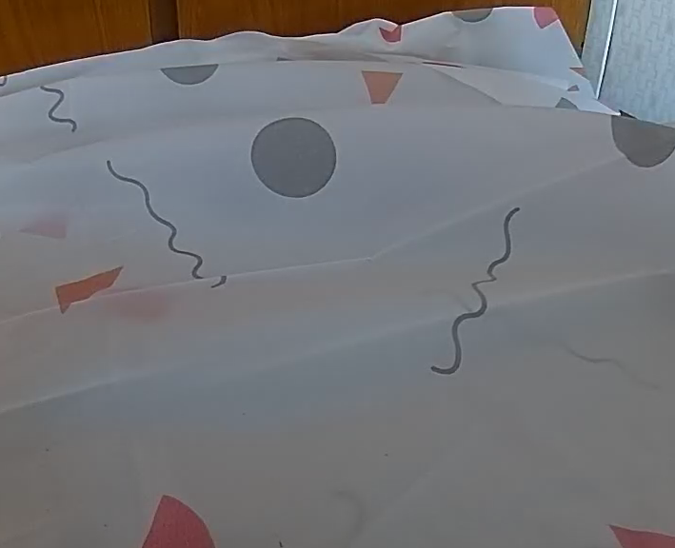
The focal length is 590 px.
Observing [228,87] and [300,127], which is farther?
[228,87]

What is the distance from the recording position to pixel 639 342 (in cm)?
17.5

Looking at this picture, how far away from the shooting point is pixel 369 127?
208mm

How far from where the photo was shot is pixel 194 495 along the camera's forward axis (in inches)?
4.77

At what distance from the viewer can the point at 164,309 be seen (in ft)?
0.576

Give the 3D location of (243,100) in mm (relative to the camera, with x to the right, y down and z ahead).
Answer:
(-45, -89, 285)

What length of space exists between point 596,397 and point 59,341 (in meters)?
0.159

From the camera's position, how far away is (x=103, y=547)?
0.108m

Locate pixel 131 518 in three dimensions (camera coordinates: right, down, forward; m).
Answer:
(-0.045, 0.052, 0.115)

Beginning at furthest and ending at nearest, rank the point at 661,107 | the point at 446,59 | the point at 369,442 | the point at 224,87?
1. the point at 661,107
2. the point at 446,59
3. the point at 224,87
4. the point at 369,442

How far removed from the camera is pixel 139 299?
0.180 meters

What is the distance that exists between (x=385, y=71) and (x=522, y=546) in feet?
0.879

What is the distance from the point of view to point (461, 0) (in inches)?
17.60

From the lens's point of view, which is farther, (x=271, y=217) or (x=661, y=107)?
(x=661, y=107)

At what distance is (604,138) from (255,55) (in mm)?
261

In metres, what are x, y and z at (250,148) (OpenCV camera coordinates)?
(-0.031, -0.047, 0.212)

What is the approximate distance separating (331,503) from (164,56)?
1.126 ft

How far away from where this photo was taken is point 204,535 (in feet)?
0.371

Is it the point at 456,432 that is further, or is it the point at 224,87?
the point at 224,87

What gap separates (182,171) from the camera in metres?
0.216

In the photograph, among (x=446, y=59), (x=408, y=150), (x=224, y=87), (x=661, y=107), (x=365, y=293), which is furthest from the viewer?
(x=661, y=107)

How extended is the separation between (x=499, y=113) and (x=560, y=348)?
0.089m

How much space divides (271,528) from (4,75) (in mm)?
382
